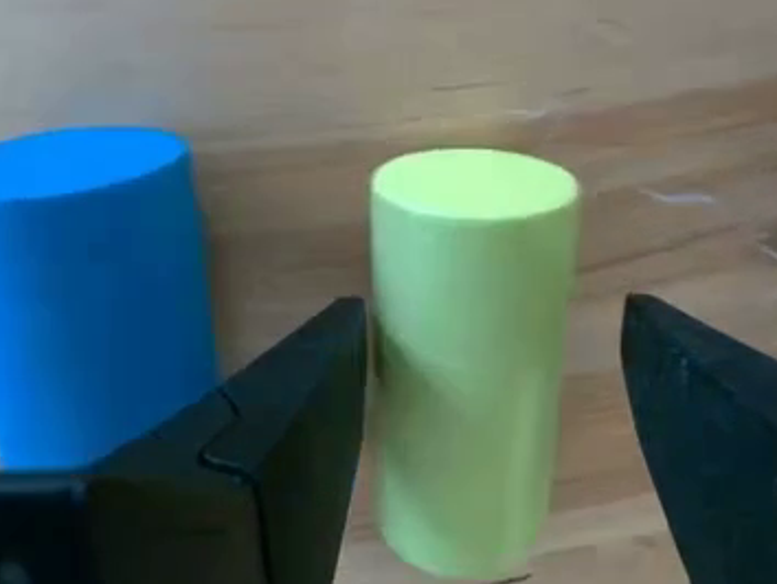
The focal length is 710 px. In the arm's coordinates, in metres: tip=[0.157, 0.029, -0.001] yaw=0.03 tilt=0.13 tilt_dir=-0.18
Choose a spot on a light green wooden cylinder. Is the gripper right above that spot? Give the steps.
Light green wooden cylinder: pixel (466, 354)
Going straight down, the gripper lands at: (502, 326)
Error right in the picture ≈ -0.007 m
Error up in the picture ≈ 0.002 m
Picture right, in the arm's axes = (cos(yaw), sin(yaw)) = (cos(0.03), sin(0.03)) = (1.000, 0.030)
Picture up, in the arm's axes = (-sin(yaw), cos(yaw)) = (-0.030, 1.000)
Move = error right × picture right + error up × picture up = -0.007 × (1.000, 0.030) + 0.002 × (-0.030, 1.000) = (-0.007, 0.002) m
Target = tip + move = (0.157, 0.029) + (-0.007, 0.002) = (0.150, 0.031) m
Distance to move = √((-0.007)² + 0.002²) = 0.007 m
Lined up (within 0.02 m)? 0.007 < 0.02, so yes
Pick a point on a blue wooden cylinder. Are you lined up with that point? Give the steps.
Blue wooden cylinder: pixel (80, 290)
Going straight down, the gripper lands at: (502, 326)
Error right in the picture ≈ -0.057 m
Error up in the picture ≈ 0.015 m
Picture right, in the arm's axes = (cos(yaw), sin(yaw)) = (cos(0.03), sin(0.03)) = (1.000, 0.030)
Picture up, in the arm's axes = (-sin(yaw), cos(yaw)) = (-0.030, 1.000)
Move = error right × picture right + error up × picture up = -0.057 × (1.000, 0.030) + 0.015 × (-0.030, 1.000) = (-0.057, 0.013) m
Target = tip + move = (0.157, 0.029) + (-0.057, 0.013) = (0.100, 0.042) m
Distance to move = √((-0.057)² + 0.013²) = 0.058 m
Lined up (within 0.02 m)? 0.058 ≥ 0.02, so no
